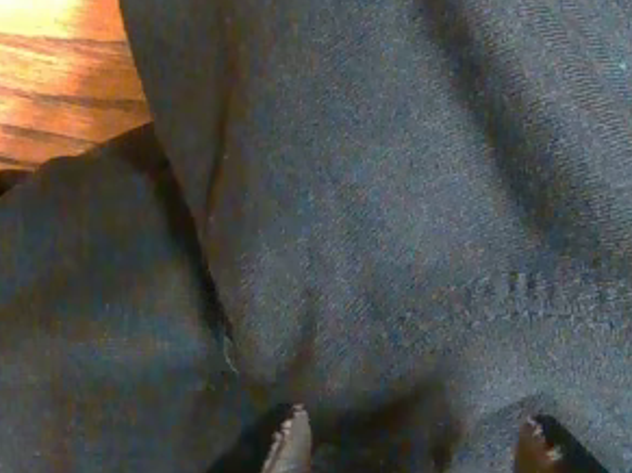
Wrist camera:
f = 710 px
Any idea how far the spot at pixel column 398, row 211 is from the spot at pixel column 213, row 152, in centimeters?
2.8 centimeters.
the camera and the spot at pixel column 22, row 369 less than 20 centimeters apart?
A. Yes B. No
A. Yes
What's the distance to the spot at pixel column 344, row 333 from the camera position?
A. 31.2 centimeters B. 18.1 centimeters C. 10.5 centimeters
C. 10.5 centimeters
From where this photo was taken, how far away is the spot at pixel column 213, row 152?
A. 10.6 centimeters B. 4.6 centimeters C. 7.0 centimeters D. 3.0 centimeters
A. 10.6 centimeters
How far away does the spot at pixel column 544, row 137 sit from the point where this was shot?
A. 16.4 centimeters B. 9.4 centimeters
B. 9.4 centimeters
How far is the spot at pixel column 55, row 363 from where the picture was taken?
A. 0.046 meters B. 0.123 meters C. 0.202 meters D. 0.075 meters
B. 0.123 meters
